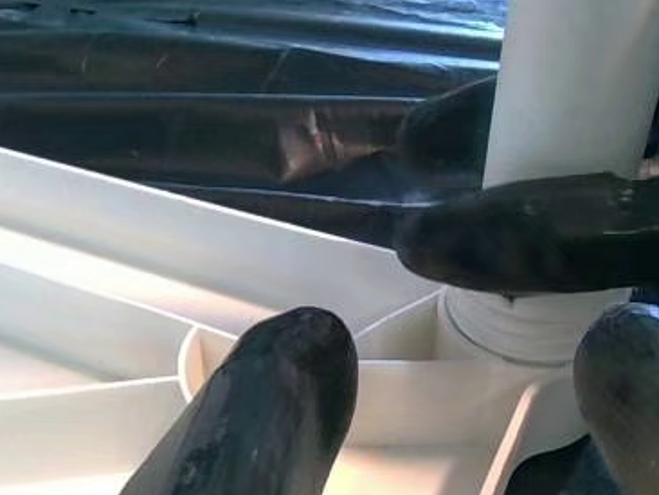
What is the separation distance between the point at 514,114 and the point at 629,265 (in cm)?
4.1

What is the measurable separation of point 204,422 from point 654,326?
0.169 feet

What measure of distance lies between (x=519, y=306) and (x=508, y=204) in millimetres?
27

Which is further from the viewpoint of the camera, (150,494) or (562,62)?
(562,62)

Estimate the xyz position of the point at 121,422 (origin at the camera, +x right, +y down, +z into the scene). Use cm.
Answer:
(-4.7, 4.0, 17.0)

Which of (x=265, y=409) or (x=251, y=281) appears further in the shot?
(x=251, y=281)

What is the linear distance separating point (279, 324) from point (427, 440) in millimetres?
87

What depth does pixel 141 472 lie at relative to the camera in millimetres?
69

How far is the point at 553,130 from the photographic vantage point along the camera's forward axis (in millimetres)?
147

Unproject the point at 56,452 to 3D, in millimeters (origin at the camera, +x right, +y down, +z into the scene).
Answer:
(-62, 47, 171)

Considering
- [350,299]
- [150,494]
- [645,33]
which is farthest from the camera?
[350,299]

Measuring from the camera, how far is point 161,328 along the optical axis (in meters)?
0.182

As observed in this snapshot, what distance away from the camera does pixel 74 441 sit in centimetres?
17.1

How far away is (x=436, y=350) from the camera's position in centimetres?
17.8

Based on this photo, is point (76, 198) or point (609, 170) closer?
point (609, 170)

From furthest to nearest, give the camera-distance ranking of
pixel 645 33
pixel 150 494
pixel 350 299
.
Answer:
pixel 350 299 > pixel 645 33 > pixel 150 494

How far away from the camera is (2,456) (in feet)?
0.561

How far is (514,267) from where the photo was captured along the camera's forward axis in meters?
0.141

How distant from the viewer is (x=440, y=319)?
0.176m

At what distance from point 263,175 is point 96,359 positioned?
12.6 cm

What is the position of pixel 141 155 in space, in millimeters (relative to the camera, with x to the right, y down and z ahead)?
(-76, -37, 312)

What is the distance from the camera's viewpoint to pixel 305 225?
265 millimetres

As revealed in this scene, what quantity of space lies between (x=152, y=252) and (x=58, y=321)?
0.042 metres
